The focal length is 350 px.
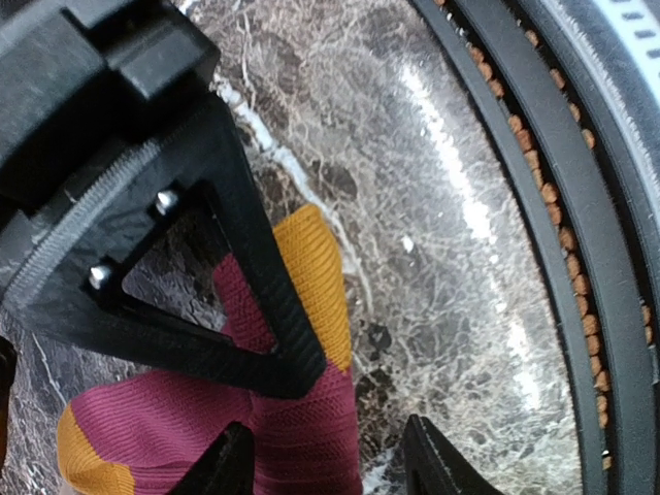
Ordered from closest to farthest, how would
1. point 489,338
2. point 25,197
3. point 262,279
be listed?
point 25,197, point 262,279, point 489,338

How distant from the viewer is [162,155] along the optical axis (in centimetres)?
6.8

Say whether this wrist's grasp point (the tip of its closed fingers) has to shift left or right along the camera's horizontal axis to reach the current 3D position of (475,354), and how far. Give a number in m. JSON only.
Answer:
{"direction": "right", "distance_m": 0.050}

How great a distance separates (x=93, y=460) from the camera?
109mm

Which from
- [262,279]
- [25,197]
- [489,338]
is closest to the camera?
[25,197]

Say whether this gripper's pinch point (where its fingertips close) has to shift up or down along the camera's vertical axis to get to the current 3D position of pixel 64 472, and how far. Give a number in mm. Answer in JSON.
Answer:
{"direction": "down", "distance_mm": 46}

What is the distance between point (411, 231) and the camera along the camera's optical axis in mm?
116

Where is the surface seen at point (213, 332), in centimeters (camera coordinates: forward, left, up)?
(9.5, 3.0, -2.3)

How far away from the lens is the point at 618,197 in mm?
103

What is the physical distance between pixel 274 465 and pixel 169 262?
3.38 inches

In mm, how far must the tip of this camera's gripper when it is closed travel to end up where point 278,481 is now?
27

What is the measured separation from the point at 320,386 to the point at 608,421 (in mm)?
121

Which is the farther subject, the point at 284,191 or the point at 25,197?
the point at 284,191

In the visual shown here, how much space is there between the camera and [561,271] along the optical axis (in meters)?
0.105

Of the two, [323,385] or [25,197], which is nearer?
[25,197]

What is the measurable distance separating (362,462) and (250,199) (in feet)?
0.329

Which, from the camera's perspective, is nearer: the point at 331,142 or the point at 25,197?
the point at 25,197

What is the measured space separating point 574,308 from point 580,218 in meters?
0.033

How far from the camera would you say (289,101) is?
128mm

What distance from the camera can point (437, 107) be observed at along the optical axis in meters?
0.117

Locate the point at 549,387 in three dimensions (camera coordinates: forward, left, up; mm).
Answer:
(102, -82, -50)

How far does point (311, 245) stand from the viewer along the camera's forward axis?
0.101 m

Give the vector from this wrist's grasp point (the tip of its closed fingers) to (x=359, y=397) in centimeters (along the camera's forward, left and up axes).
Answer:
(2.3, -1.1, 0.2)

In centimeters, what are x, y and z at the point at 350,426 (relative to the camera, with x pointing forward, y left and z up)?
(10.1, -0.9, -5.5)

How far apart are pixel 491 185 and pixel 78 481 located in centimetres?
21.0

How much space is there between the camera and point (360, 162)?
0.121 m

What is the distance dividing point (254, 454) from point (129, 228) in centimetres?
7.2
